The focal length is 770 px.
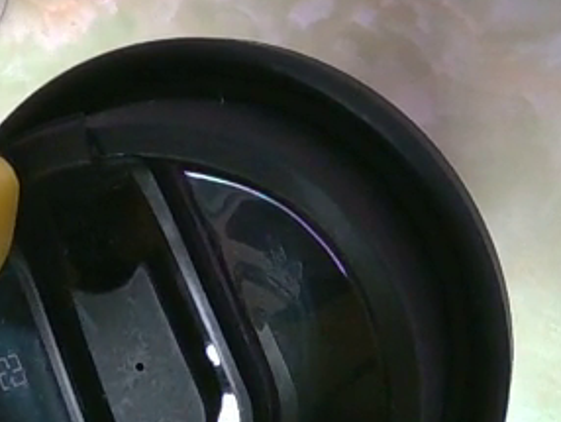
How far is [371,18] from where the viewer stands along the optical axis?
0.206 m

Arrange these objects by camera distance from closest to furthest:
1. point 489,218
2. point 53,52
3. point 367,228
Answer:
point 367,228 → point 489,218 → point 53,52

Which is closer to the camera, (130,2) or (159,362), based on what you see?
(159,362)

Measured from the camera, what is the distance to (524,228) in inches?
7.98

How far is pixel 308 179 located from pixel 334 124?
0.012 m

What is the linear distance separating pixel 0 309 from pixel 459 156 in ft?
0.443

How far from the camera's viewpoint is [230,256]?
0.312ft

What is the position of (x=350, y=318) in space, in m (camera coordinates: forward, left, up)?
(0.092, -0.008, -0.013)

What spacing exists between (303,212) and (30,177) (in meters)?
0.035

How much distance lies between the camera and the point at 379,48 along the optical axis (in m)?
0.206

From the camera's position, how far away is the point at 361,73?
208mm

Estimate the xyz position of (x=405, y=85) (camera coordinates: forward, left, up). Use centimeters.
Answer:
(20.6, -3.4, 3.4)

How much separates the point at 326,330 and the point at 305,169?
2.0 cm

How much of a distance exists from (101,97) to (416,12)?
11.8 centimetres

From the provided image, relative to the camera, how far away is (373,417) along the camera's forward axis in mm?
94

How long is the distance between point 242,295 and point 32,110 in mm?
43

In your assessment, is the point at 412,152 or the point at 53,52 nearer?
the point at 412,152

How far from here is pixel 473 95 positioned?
0.660 feet

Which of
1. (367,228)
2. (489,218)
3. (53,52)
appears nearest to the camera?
(367,228)

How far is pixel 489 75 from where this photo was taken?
0.654 ft

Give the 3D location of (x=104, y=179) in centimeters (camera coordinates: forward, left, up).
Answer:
(9.4, 2.2, 0.4)

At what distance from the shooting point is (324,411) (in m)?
0.095
